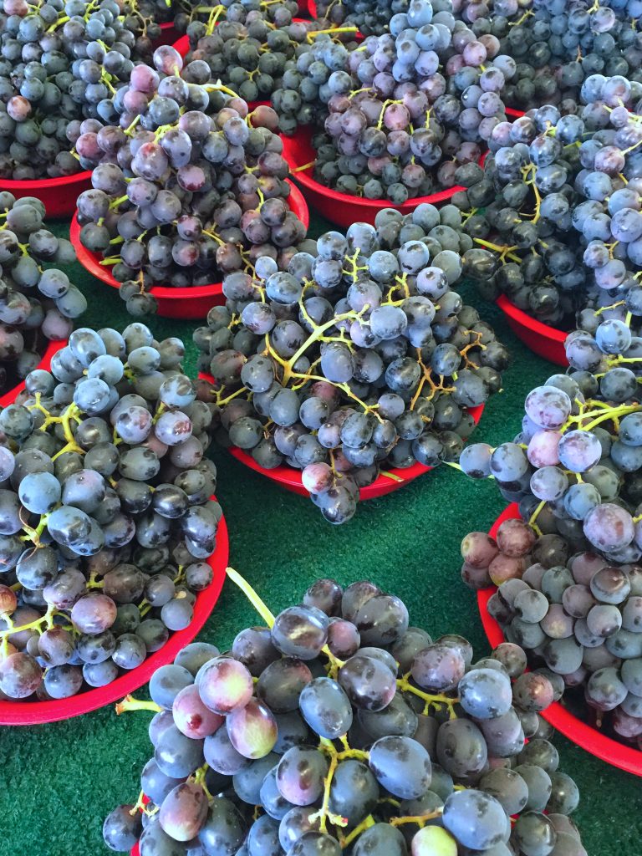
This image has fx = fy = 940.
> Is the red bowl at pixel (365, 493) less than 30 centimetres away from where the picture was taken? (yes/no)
no
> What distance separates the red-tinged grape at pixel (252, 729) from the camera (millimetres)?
about 337 millimetres
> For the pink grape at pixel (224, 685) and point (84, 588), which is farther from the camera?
point (84, 588)
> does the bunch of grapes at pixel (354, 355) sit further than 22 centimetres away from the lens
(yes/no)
yes
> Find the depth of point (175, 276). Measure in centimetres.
about 70.0 centimetres
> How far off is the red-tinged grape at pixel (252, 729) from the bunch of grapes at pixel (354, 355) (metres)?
about 0.261 metres
